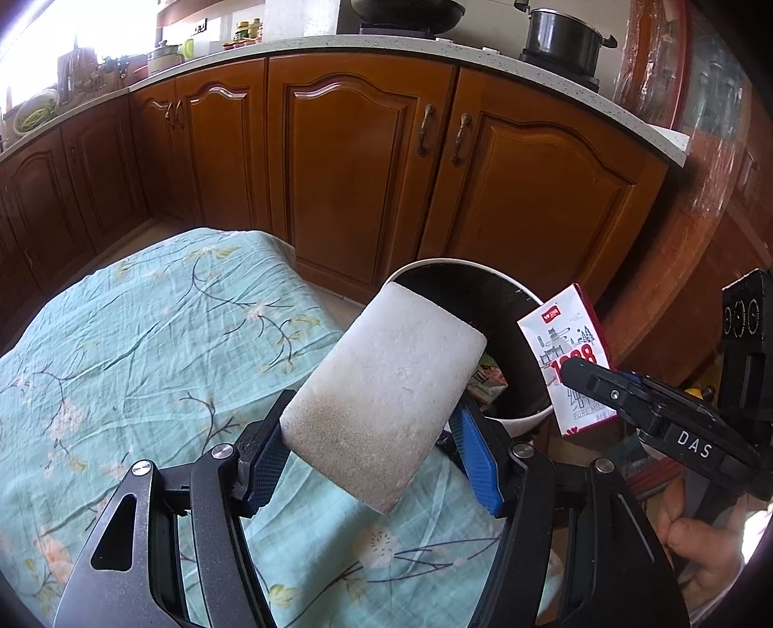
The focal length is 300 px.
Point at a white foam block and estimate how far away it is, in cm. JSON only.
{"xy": [368, 415], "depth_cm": 9.3}
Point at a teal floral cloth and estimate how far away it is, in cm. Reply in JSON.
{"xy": [178, 345], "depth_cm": 23.9}
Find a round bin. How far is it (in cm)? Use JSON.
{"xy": [476, 293], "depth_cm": 34.1}
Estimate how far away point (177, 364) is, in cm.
22.5
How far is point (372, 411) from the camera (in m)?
0.094
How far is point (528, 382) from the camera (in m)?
0.305
